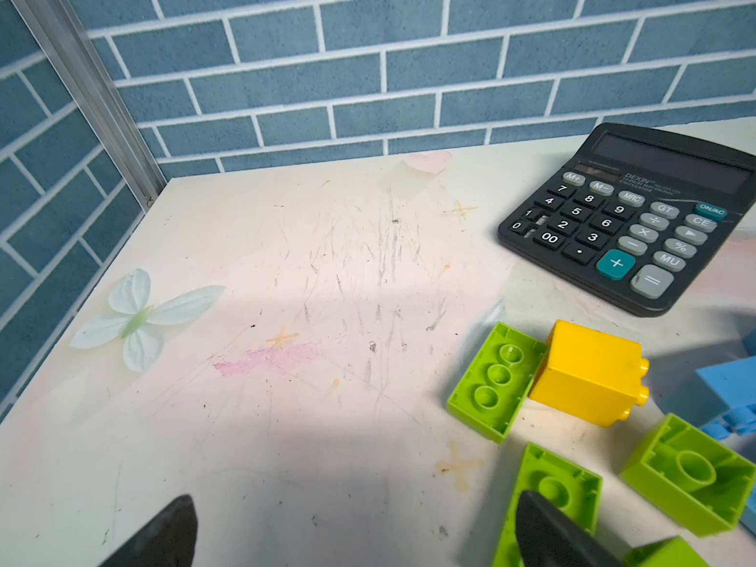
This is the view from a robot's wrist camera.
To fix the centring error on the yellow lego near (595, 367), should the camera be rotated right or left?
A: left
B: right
B
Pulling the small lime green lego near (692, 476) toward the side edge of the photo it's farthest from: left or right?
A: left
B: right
A
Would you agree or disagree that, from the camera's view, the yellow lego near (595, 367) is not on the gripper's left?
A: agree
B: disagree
A
